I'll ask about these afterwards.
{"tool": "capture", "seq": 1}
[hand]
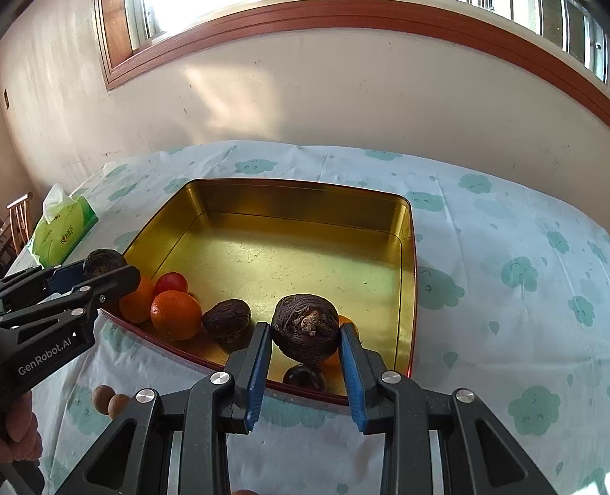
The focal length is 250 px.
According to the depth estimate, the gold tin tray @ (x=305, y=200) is 0.250 m from the camera.
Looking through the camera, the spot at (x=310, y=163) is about 0.362 m away.
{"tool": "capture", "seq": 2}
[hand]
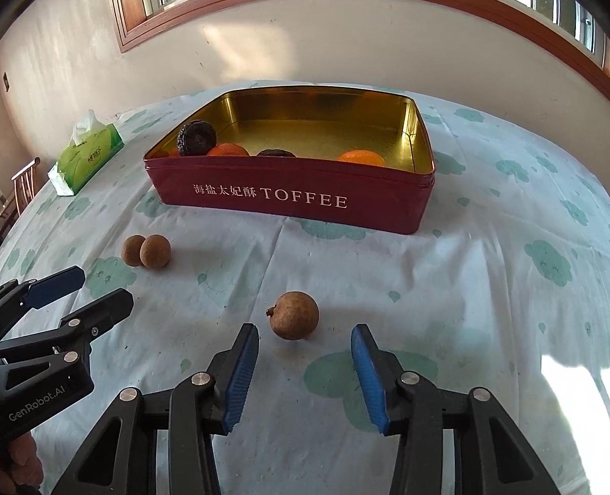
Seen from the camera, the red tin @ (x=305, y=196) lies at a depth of 0.170 m.
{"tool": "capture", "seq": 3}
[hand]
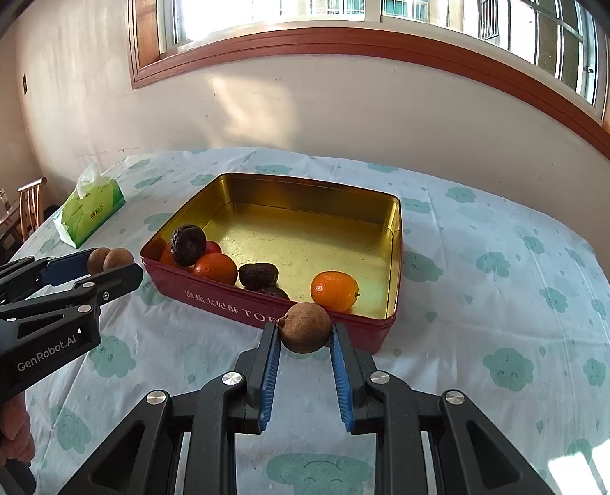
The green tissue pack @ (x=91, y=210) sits 0.310 m from the camera.
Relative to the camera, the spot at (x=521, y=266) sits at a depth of 0.256 m.
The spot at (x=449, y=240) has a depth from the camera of 0.293 m.
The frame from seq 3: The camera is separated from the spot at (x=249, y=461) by 0.123 m.
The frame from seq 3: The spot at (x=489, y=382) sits 0.153 m from the camera.
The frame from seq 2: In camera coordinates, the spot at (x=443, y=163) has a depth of 0.228 m.
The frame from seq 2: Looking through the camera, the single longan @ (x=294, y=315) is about 0.117 m away.
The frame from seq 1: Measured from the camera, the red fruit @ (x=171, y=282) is 0.191 m away.
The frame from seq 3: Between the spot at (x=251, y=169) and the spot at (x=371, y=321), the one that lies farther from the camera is the spot at (x=251, y=169).
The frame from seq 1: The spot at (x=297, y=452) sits 0.120 m from the camera.
